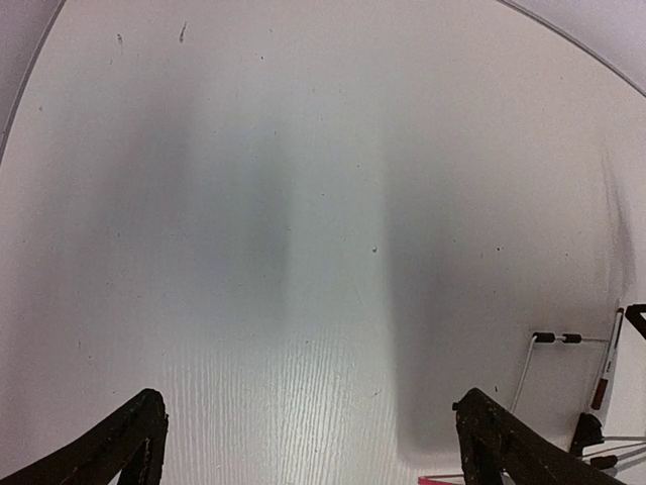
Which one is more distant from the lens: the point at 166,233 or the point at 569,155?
point at 569,155
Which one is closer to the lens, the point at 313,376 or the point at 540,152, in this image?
point at 313,376
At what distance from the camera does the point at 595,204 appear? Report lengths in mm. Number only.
347
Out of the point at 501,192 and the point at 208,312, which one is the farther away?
point at 501,192
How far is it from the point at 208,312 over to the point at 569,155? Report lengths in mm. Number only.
446
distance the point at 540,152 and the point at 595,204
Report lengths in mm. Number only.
120
